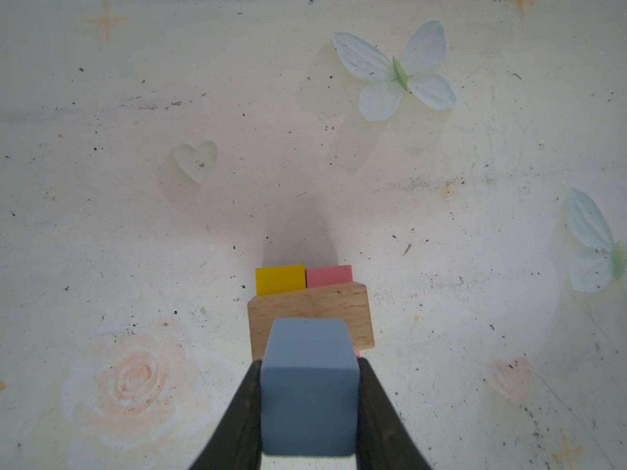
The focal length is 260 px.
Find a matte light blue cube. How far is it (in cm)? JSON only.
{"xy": [310, 364], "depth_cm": 8.0}
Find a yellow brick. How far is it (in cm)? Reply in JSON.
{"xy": [278, 279], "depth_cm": 16.0}
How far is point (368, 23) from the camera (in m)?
0.24
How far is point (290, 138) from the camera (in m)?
0.22
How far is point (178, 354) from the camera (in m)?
0.19
